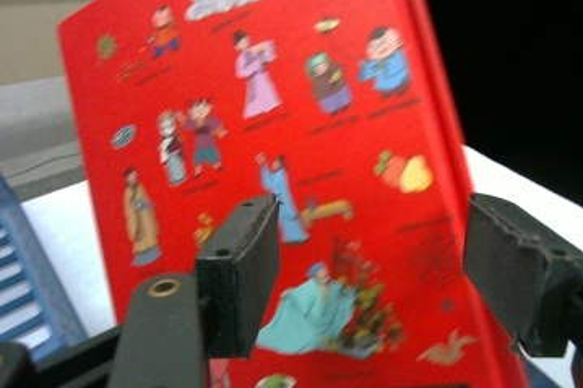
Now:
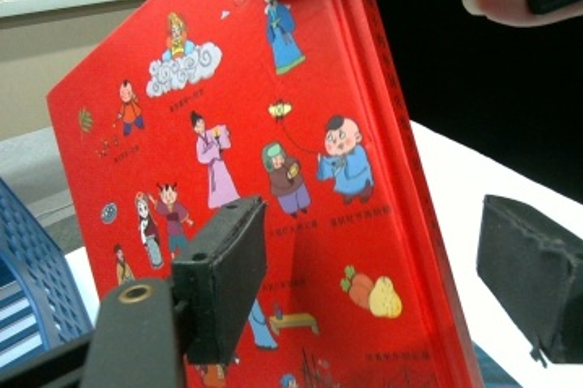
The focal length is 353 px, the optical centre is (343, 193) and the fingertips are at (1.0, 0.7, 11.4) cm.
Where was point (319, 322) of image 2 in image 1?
[352, 205]
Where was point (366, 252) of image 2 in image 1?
[399, 138]
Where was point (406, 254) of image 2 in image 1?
[436, 136]
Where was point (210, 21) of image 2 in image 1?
out of view
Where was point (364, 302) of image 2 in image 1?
[395, 182]
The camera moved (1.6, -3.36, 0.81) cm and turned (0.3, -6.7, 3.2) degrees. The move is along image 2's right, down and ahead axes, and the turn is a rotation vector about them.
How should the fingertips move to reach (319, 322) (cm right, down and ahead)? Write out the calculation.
In image 1: (352, 205)
Lens distortion: small
With the camera's turn undone = (352, 205) rotated by (-0.3, 6.7, -3.2) degrees = (394, 205)
Shift in y = 205 − 322 = -117 px
Pixels from centre = 205 − 193 = 12 px
Depth = (focal length × move down − pixels from centre × move ahead) ÷ shift = (353 × (-3.36) − 12 × 0.81) ÷ (-117) = (-1186.08 − 9.72) ÷ (-117) = -1195.8 ÷ (-117) = 10.2 cm
Right of the camera = (x − centre x) × depth ÷ focal length = (319 − 343) × 10.2 ÷ 353 = -0.7 cm
Down from the camera = (y − centre y) × depth ÷ focal length = (322 − 193) × 10.2 ÷ 353 = 3.7 cm
Offset = (right, down, depth) − fingertips = (-0.7, 3.7, 10.2) − (1.0, 0.7, 11.4) = (-1.7, 3.0, -1.2) cm
Between the fingers? no
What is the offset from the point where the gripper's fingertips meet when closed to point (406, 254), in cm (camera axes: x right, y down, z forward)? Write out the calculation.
In image 1: (436, 136)
Lens distortion: small
With the camera's turn undone = (436, 136) rotated by (-0.3, 6.7, -3.2) degrees = (478, 129)
Shift in y = 129 − 254 = -125 px
Pixels from centre = 129 − 193 = -64 px
Depth = (focal length × move down − pixels from centre × move ahead) ÷ shift = (353 × (-3.36) − (-64) × 0.81) ÷ (-125) = (-1186.08 − (-51.84)) ÷ (-125) = -1134.24 ÷ (-125) = 9.1 cm
Right of the camera = (x − centre x) × depth ÷ focal length = (406 − 343) × 9.1 ÷ 353 = 1.6 cm
Down from the camera = (y − centre y) × depth ÷ focal length = (254 − 193) × 9.1 ÷ 353 = 1.6 cm
Offset = (right, down, depth) − fingertips = (1.6, 1.6, 9.1) − (1.0, 0.7, 11.4) = (0.6, 0.9, -2.3) cm
Between the fingers? yes
